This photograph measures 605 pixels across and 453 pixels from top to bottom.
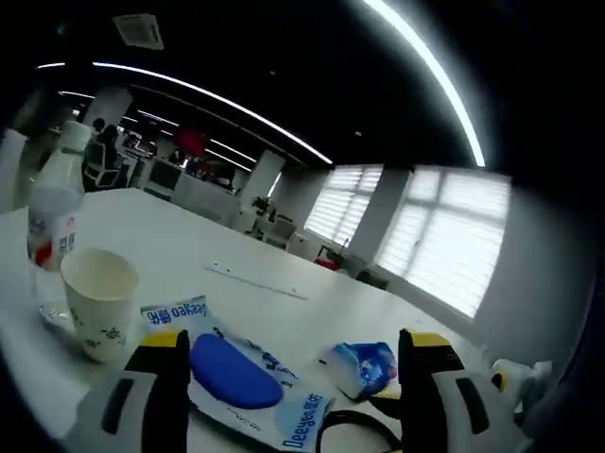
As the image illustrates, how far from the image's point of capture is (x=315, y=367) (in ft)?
0.83

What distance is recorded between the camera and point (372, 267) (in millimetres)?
2726

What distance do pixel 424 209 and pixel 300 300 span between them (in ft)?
8.35

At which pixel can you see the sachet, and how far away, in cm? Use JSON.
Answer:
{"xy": [241, 377], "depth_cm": 15.6}

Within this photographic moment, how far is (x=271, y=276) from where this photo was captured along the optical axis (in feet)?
1.98

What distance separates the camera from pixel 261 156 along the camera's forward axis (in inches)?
204.56

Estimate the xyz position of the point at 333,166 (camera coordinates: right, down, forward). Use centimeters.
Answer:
(83.2, -177.7, 473.9)

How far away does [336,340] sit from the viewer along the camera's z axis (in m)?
0.37

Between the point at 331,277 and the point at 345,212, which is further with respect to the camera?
the point at 345,212

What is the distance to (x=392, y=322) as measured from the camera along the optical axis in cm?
68.7

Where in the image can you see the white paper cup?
(99,302)

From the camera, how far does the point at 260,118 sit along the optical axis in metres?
3.53

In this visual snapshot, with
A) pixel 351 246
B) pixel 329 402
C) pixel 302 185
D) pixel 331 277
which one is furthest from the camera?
pixel 302 185

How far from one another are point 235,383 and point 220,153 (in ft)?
18.51

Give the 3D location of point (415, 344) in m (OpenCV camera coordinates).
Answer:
(0.055, 0.051, 0.074)

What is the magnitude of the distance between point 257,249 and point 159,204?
18.76 inches

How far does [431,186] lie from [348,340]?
277.4 centimetres

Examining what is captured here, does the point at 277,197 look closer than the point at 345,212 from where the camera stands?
No

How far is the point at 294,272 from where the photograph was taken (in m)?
0.79

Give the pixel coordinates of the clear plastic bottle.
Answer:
(55, 212)
